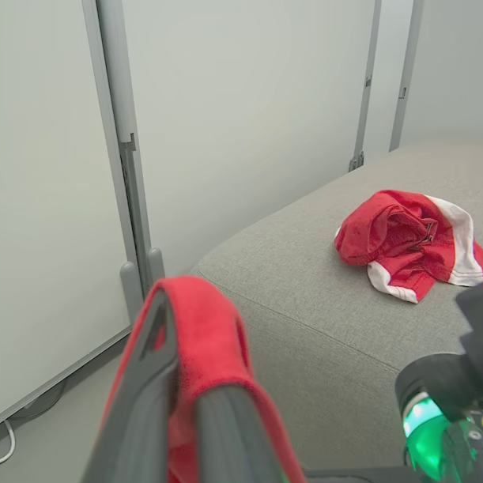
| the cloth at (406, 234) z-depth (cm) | 48.4 |
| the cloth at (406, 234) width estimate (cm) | 14.8 |
